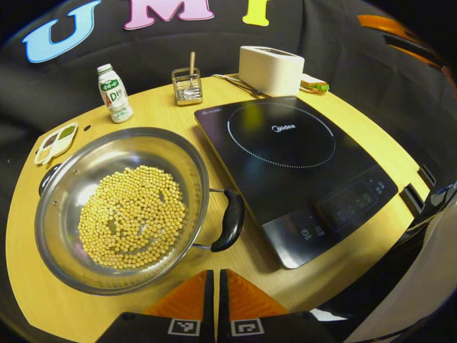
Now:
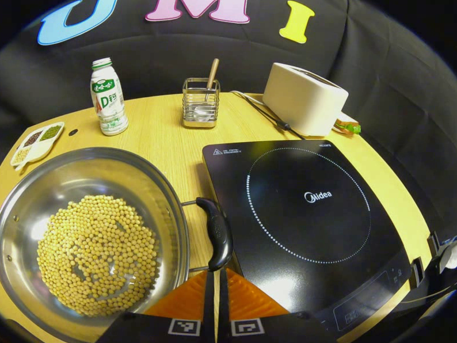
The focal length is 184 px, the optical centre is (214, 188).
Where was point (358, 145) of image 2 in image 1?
[329, 100]
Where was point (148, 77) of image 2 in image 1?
[141, 76]
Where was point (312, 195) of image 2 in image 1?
[278, 127]
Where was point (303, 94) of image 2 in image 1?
[266, 65]
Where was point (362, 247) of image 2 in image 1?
[331, 159]
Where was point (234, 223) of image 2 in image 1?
[222, 147]
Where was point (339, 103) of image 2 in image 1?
[298, 67]
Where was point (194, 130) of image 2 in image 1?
[186, 107]
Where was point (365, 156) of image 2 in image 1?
[337, 107]
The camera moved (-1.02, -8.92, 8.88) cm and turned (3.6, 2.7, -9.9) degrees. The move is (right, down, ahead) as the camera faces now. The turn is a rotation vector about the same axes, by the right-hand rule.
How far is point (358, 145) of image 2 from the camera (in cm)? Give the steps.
Match in image 1: (329, 100)
Lens distortion: too large to triangulate
Estimated depth ~ 39.3 cm
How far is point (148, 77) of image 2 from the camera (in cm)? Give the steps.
Match in image 1: (141, 76)
Lens distortion: too large to triangulate
Estimated depth ~ 49.8 cm
